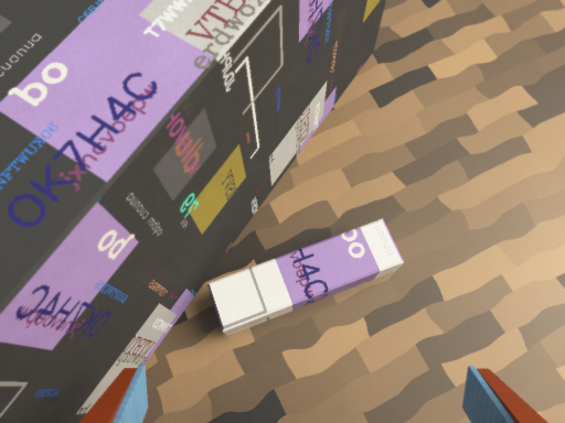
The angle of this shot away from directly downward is 21 deg.
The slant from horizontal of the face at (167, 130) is 89 deg.
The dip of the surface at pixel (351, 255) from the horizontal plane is 0 deg.
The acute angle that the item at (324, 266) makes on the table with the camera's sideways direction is 21 deg.
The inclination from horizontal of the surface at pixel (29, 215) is 0 deg.
